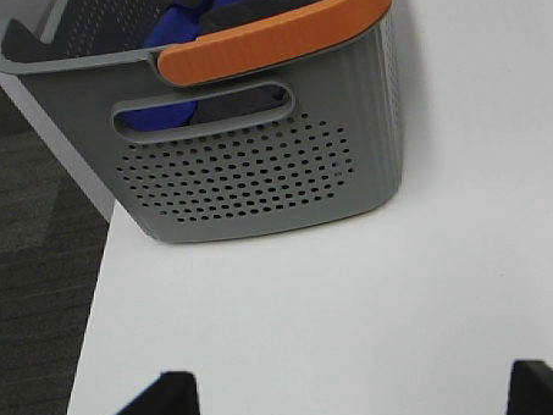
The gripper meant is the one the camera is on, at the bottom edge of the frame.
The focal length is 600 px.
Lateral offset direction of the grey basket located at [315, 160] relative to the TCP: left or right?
left

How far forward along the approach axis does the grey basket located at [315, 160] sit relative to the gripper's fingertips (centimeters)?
32.7cm

